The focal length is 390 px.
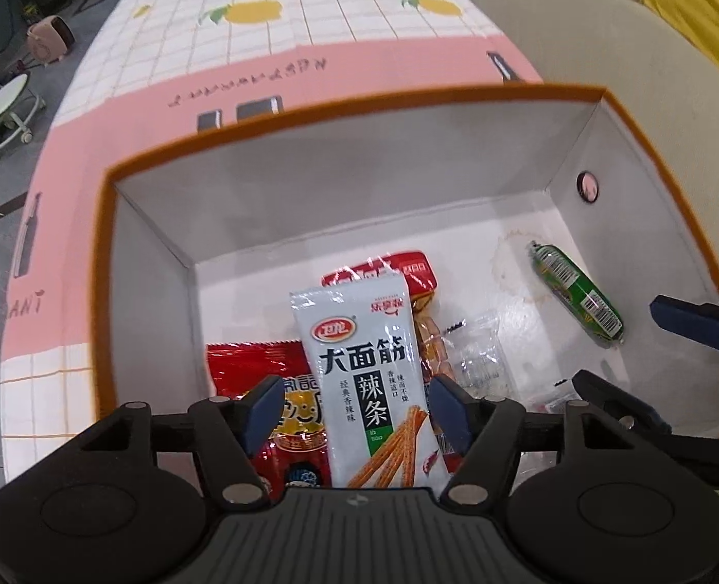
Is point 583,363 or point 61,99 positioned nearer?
point 583,363

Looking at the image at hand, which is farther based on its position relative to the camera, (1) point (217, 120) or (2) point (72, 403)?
(1) point (217, 120)

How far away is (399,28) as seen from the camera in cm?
36.5

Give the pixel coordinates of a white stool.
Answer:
[5, 107]

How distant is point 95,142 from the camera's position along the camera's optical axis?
0.31m

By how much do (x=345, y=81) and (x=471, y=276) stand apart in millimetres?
218

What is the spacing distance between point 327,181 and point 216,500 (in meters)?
0.18

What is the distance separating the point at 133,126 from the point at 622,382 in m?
0.48

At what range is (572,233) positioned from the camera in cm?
25.8

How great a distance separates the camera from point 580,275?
225mm

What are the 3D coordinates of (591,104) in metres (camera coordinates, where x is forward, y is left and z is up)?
(0.184, -0.143, 0.115)

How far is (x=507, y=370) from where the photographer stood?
0.713ft

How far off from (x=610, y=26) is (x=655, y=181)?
1.651ft

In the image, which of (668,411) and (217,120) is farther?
(217,120)

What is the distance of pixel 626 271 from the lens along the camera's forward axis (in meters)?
0.21

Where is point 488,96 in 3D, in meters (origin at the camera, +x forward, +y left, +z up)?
(0.172, -0.067, 0.101)

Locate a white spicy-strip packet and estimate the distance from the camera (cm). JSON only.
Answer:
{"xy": [360, 359], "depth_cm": 18.9}

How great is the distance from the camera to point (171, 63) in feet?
1.15

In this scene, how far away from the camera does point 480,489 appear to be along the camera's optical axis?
0.06 metres

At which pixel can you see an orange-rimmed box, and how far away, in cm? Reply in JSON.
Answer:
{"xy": [355, 102], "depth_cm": 16.2}
